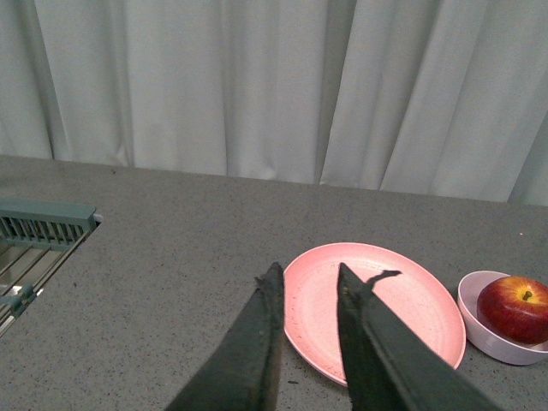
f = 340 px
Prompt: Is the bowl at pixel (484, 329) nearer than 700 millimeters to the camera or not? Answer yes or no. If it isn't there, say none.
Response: yes

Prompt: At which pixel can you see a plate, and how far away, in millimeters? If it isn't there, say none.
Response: (402, 295), 470 millimeters

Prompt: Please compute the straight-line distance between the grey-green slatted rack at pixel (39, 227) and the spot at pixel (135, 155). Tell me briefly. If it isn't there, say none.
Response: Approximately 236 millimeters.

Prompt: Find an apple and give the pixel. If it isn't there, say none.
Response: (514, 308)

